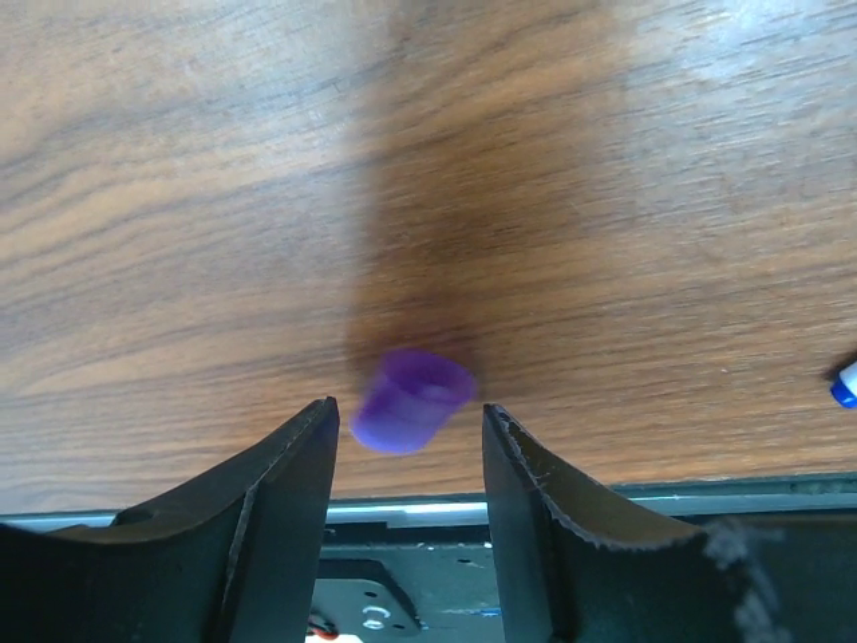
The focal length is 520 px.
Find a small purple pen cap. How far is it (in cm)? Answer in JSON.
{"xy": [421, 389], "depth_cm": 14.4}
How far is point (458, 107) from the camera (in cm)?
10.2
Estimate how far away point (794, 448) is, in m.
0.156
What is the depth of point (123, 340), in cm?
16.2
